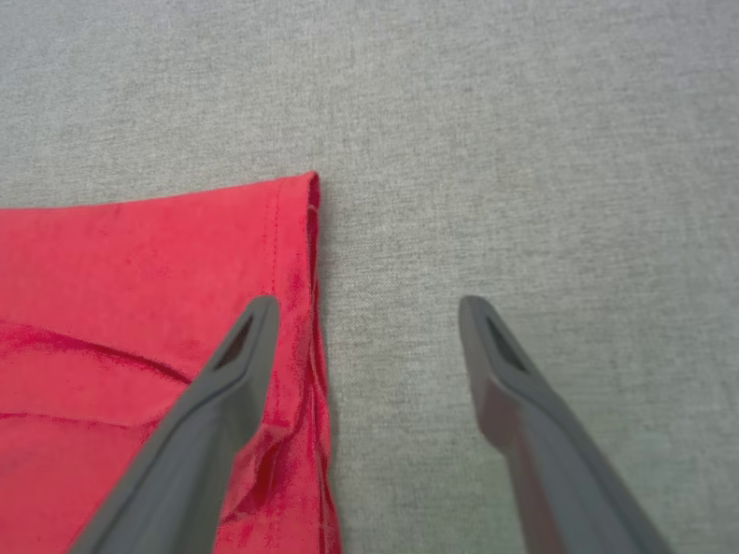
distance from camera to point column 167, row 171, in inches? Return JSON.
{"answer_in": 7.5}

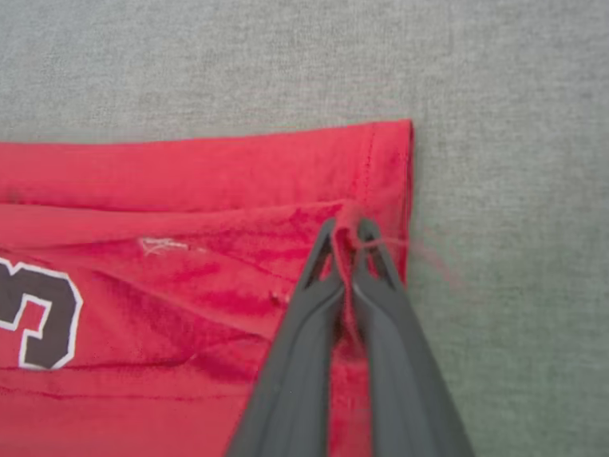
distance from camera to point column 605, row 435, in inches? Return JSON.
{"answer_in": 4.3}

